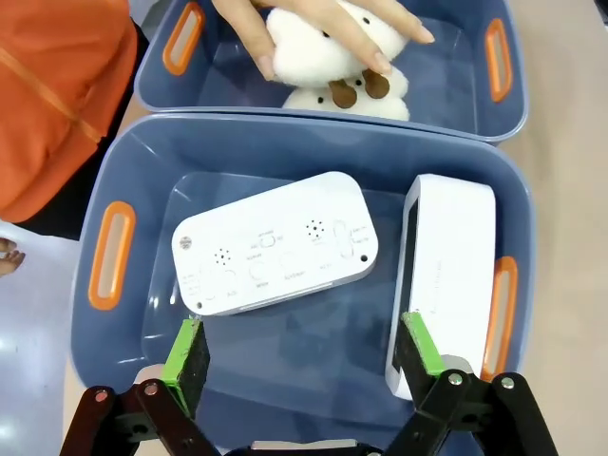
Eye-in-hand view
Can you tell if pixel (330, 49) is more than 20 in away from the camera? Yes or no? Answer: No
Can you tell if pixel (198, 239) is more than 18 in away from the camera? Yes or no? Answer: No
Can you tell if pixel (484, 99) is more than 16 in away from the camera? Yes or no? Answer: No
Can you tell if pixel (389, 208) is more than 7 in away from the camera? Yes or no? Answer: Yes
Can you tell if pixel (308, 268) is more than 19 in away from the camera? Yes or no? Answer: No
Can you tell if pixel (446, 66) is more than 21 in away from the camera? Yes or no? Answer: No
